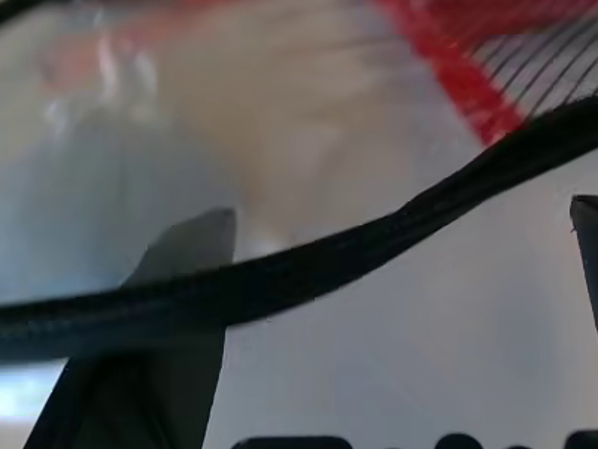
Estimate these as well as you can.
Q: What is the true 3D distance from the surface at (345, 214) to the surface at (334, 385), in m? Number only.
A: 0.049
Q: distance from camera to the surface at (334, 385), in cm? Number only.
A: 15.8
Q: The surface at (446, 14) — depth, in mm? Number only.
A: 183
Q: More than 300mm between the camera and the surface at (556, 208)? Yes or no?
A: no
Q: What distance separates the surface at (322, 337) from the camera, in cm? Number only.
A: 16.3
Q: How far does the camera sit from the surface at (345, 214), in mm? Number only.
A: 175
